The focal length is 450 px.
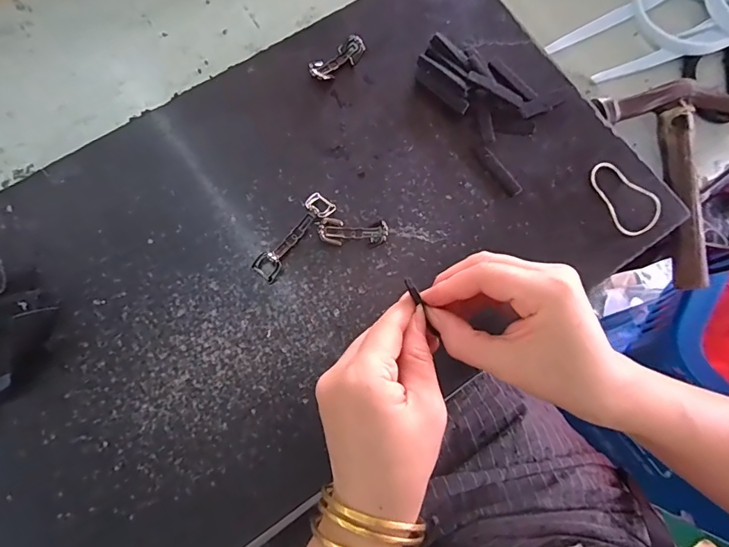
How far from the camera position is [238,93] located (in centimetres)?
34.7

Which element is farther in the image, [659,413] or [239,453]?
[239,453]

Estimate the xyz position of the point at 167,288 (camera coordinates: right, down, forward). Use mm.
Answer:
(-137, 10, 309)

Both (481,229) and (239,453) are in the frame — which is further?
(481,229)

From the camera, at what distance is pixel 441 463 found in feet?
1.310

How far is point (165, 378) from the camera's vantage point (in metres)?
0.294

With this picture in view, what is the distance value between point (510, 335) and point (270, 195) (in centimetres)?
19.5

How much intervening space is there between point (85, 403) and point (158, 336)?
0.198 feet

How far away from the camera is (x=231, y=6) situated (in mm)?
402

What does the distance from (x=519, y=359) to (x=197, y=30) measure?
0.384m

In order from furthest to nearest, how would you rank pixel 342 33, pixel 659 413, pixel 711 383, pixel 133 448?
1. pixel 711 383
2. pixel 342 33
3. pixel 133 448
4. pixel 659 413

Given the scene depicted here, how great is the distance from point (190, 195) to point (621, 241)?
0.320 metres

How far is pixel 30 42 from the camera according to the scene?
15.11 inches

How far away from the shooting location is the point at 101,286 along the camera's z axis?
1.003 ft

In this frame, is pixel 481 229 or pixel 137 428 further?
pixel 481 229

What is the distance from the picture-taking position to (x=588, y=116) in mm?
358

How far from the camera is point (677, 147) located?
1.203 ft

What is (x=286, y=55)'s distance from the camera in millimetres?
356

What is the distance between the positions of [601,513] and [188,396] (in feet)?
1.144

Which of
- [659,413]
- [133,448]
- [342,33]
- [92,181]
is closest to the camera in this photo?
[659,413]

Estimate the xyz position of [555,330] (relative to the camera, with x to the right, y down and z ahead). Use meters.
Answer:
(0.098, 0.029, 0.230)

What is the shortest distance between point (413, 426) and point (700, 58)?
0.448 metres

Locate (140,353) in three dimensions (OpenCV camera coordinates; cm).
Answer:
(-15.1, 5.3, 29.8)
